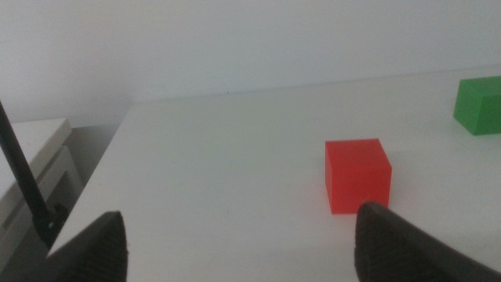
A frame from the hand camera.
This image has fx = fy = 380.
Operator: Taking the gripper as zero, is the green cube at (477, 109)'s sideways error toward the camera's right or left? Answer in JSON.
Robot: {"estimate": "right"}
Operator: Filling the blank in 'the green cube at (477, 109) is to the ___ of the red cube at (358, 165)', which word makes it true, right or left? Answer in JSON.
Robot: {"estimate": "right"}
